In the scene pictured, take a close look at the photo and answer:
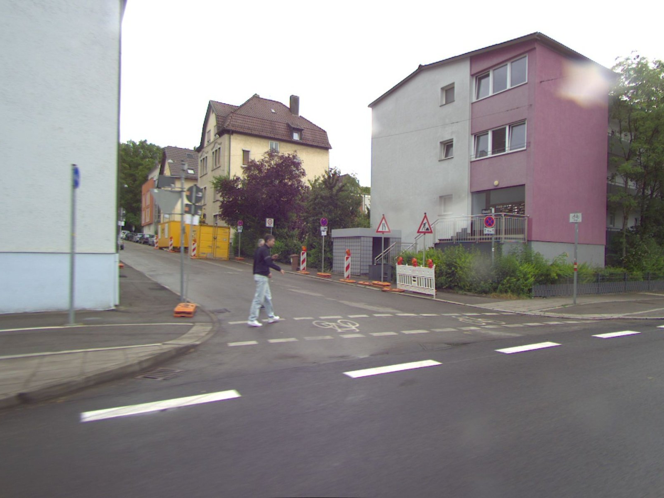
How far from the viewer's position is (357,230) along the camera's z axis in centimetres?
2172

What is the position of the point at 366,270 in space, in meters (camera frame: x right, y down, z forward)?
(1.85, 1.10, 22.05)

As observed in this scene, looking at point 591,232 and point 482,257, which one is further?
point 591,232

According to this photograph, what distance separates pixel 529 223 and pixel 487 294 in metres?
4.25

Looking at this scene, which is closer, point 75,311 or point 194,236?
point 75,311

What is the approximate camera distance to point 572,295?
48.1 feet

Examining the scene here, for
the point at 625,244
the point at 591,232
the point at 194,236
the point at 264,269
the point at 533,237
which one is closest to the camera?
the point at 264,269

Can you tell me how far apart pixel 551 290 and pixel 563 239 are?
3.51 m

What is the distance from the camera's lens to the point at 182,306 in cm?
932

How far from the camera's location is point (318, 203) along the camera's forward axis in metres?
25.5

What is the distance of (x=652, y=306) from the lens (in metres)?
12.3

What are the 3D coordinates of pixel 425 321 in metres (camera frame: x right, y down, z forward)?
(2.00, 1.51, 8.83)

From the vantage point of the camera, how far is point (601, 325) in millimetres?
8846

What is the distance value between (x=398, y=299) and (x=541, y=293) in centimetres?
618

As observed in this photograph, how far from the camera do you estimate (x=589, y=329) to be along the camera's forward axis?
8445 millimetres

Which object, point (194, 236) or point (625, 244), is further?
point (194, 236)

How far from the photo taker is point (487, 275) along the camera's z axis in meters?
15.4

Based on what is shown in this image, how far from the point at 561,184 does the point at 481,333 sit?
13503 mm

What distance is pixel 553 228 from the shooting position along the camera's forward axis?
18116 millimetres

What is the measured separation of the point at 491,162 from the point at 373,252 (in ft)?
29.2

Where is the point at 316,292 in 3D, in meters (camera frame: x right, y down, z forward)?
(-0.52, 1.39, 13.62)

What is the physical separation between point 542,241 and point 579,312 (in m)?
6.82

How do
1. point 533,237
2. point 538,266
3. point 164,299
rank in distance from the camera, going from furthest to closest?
point 533,237
point 538,266
point 164,299
